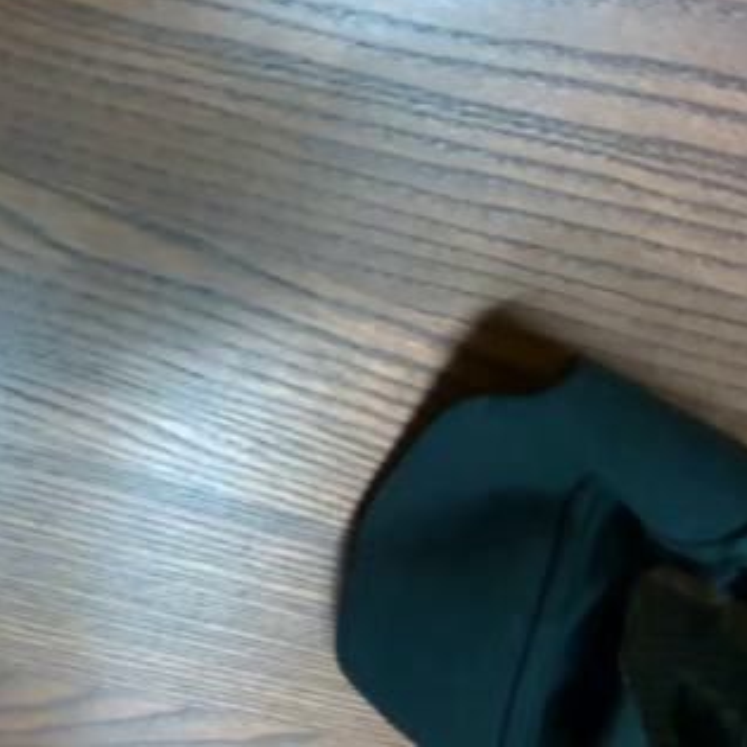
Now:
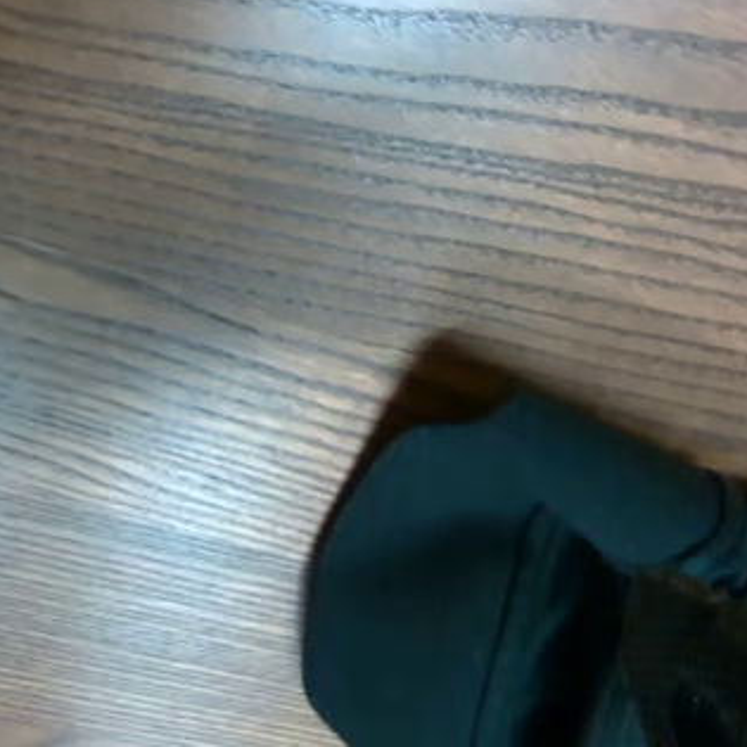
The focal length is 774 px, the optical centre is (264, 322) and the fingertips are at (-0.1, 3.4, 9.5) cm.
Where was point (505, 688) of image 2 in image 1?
[543, 660]
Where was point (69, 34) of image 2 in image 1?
out of view
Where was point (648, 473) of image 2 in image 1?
[705, 451]
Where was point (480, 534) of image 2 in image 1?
[523, 507]
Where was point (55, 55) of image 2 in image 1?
[132, 2]
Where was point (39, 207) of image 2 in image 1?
[104, 159]
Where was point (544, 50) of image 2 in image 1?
[629, 19]
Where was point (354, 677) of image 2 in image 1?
[388, 644]
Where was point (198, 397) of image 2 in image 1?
[250, 359]
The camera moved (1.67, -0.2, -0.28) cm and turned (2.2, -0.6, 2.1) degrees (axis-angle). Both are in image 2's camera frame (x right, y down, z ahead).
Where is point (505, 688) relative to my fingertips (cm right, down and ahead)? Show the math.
In image 1: (543, 660)
Lens distortion: small
Corrected for the turn = (543, 660) rotated by (-2.2, 0.6, -2.1) degrees = (570, 687)
Disparity in x = 570 - 505 = 65 px
Pixels from centre = 570 - 264 = 306 px
Depth = (focal length × move right - pixels from centre × move ahead) / disparity = (774 × 1.67 - 306 × (-0.28)) / 65 = (1292.58 - (-85.68)) / 65 = 1378.26 / 65 = 21.2 cm
Right of the camera = (x - centre x) × depth / focal length = (505 - 264) × 21.2 / 774 = 6.6 cm
Down from the camera = (y - centre y) × depth / focal length = (688 - 322) × 21.2 / 774 = 10.0 cm
From the fingertips = (right, down, depth) - fingertips = (6.6, 10.0, 21.2) - (-0.1, 3.4, 9.5) = (6.7, 6.6, 11.7) cm
Between the fingers? no
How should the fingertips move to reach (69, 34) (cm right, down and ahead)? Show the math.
In image 1: out of view, so can't triangulate
Depth by eye ≈ 16.4 cm
Right of the camera = (x - centre x) × depth / focal length = (69 - 264) × 16.4 / 774 = -4.1 cm
Down from the camera = (y - centre y) × depth / focal length = (34 - 322) × 16.4 / 774 = -6.1 cm
From the fingertips = (right, down, depth) - fingertips = (-4.1, -6.1, 16.4) - (-0.1, 3.4, 9.5) = (-4.0, -9.5, 6.9) cm
Between the fingers? no
